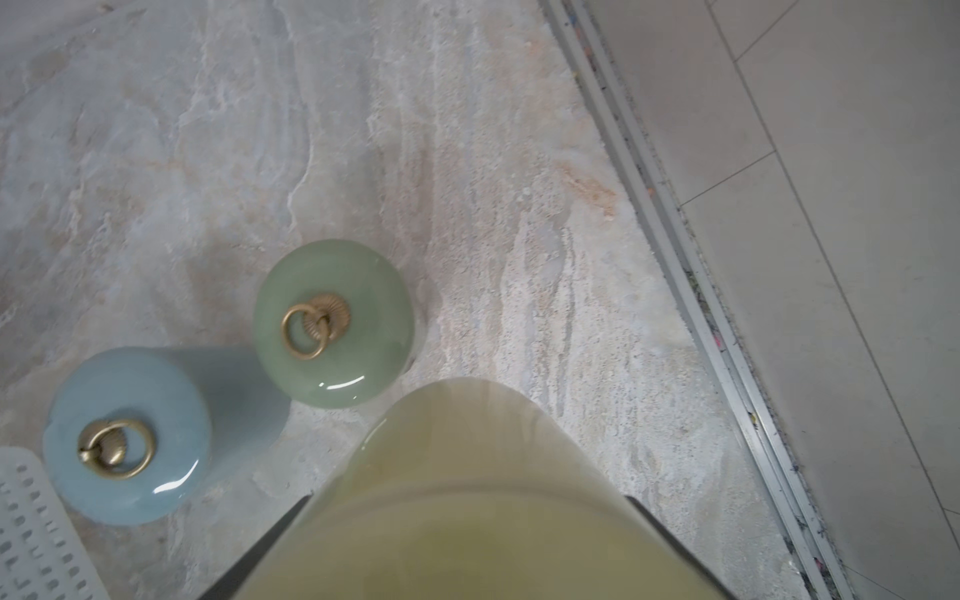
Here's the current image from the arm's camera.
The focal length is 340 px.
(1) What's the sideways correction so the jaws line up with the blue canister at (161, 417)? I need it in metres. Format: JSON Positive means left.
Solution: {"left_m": 0.144}
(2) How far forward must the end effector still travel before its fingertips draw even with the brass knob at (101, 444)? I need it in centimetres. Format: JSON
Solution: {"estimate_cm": 4.9}
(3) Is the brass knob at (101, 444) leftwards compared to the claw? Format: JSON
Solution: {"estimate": true}
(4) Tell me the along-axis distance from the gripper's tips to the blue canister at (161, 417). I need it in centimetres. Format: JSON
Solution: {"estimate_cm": 5.7}
